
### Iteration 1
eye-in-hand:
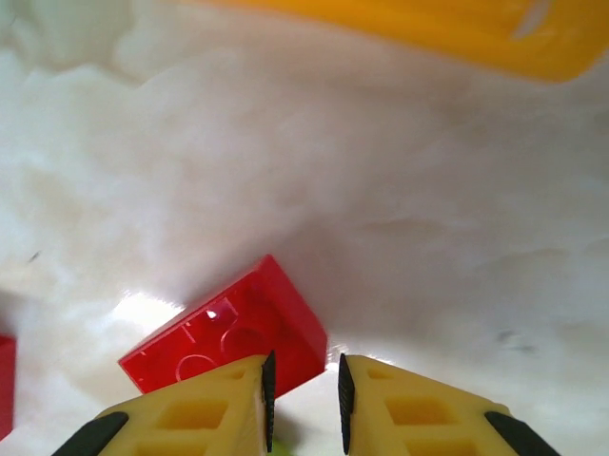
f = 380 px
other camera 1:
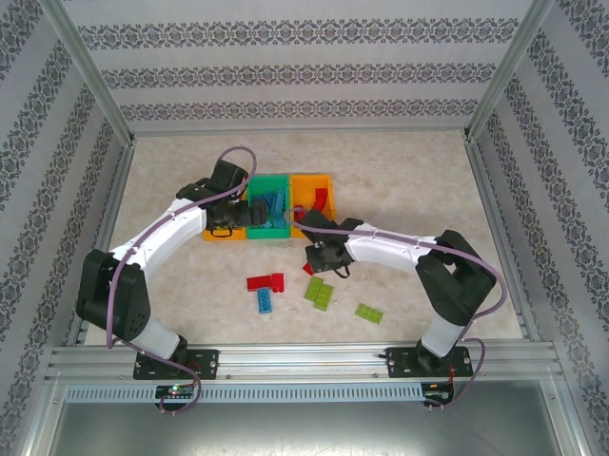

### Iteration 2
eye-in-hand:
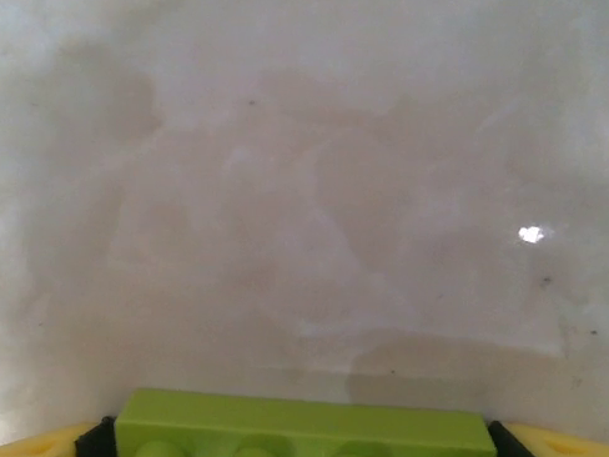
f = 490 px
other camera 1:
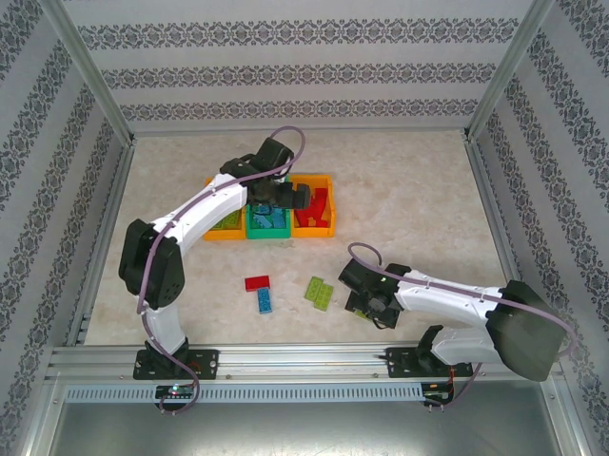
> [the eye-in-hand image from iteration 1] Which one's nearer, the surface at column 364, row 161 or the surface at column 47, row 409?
surface at column 364, row 161
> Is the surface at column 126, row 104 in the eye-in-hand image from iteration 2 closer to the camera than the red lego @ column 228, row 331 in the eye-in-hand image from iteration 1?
yes
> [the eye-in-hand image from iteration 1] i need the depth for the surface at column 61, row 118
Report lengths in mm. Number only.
114
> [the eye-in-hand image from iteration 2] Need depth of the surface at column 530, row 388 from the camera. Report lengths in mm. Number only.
84
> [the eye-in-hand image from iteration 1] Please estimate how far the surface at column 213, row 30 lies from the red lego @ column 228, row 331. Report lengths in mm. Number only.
86
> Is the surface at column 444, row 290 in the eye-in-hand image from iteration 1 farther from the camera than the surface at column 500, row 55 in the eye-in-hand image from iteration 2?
yes
